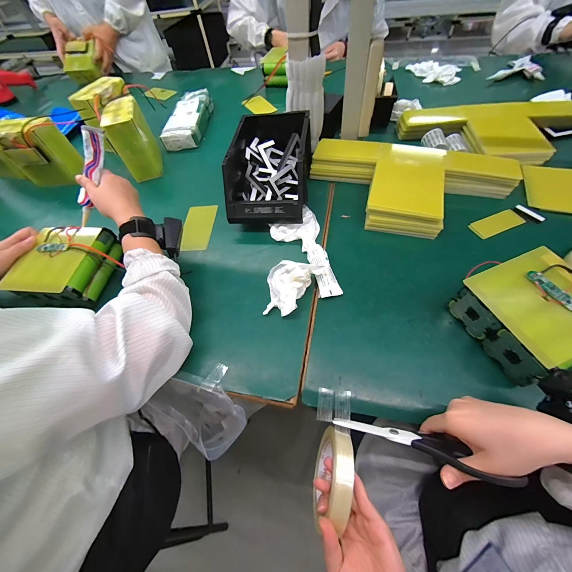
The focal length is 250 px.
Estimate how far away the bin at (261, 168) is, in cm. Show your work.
Opposite edges: (266, 114), (266, 224)
True size: about 24.6 cm
Apparent size = 224 - 114 = 110 px
Distance from the camera = focal length * true size / apparent size = 250 * 24.6 / 110 = 55.9 cm
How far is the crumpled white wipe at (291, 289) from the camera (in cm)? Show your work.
Opposite edges: (269, 271), (322, 271)
True size: about 8.9 cm
Apparent size = 322 - 269 = 53 px
Distance from the camera = focal length * true size / apparent size = 250 * 8.9 / 53 = 42.0 cm
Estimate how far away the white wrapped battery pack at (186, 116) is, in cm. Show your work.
Opposite edges: (206, 88), (171, 152)
True size: about 23.2 cm
Apparent size = sqrt((206 - 171)^2 + (152 - 88)^2) = 73 px
Distance from the camera = focal length * true size / apparent size = 250 * 23.2 / 73 = 79.5 cm
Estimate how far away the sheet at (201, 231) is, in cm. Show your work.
Opposite edges: (203, 205), (192, 251)
True size: about 10.6 cm
Apparent size = sqrt((203 - 192)^2 + (251 - 205)^2) = 47 px
Distance from the camera = focal length * true size / apparent size = 250 * 10.6 / 47 = 56.4 cm
